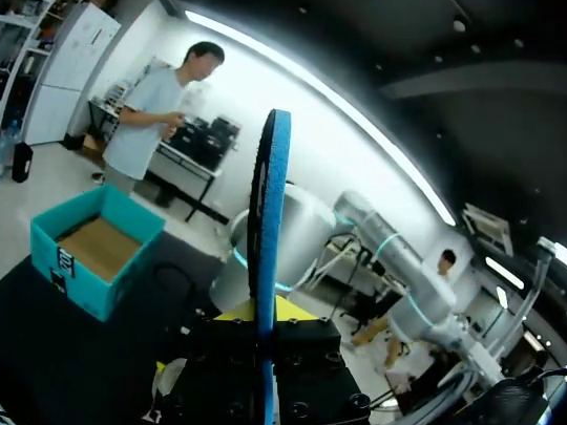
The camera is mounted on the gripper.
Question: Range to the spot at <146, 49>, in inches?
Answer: The depth is 90.0 inches.

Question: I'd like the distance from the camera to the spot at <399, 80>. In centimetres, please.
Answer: The spot at <399, 80> sits about 203.2 centimetres away.

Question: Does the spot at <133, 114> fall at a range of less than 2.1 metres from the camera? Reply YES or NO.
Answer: YES.

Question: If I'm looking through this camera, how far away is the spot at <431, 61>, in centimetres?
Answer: It's roughly 162.3 centimetres from the lens.

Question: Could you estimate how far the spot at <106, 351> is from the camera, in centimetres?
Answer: The spot at <106, 351> sits about 31.1 centimetres away.

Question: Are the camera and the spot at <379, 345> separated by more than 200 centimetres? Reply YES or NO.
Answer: YES.

